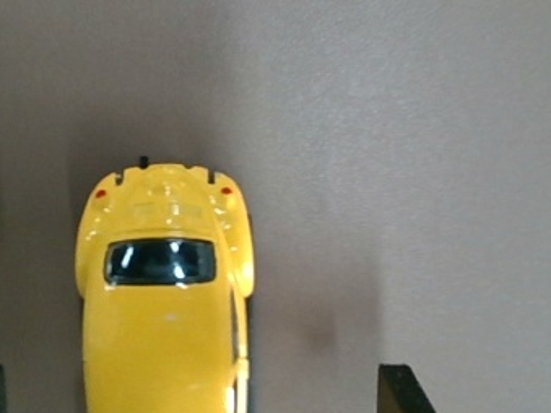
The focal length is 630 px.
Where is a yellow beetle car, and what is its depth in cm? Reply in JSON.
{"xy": [164, 241], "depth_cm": 14.7}
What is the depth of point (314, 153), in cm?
18.0
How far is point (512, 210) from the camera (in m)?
0.183
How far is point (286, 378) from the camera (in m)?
0.184
